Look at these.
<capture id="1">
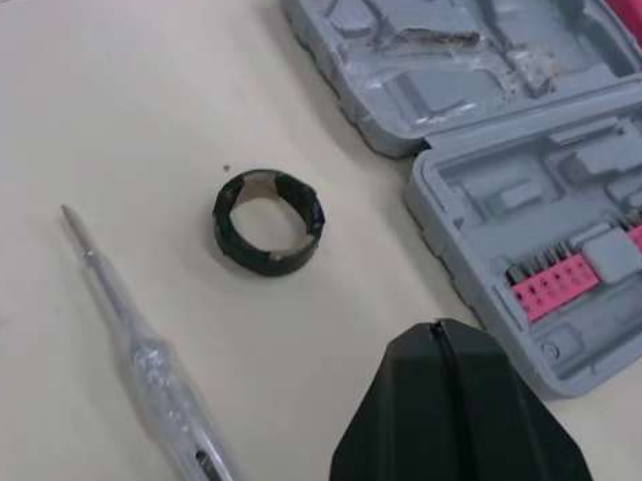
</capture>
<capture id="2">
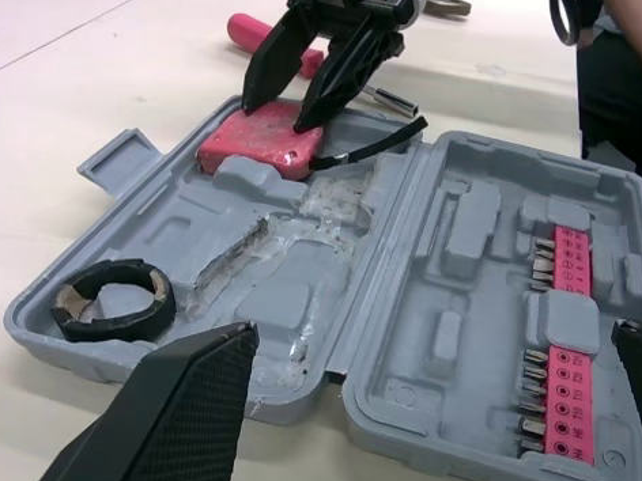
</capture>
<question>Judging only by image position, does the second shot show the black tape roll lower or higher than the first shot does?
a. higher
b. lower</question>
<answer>b. lower</answer>
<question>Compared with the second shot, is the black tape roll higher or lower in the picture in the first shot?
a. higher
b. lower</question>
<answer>a. higher</answer>
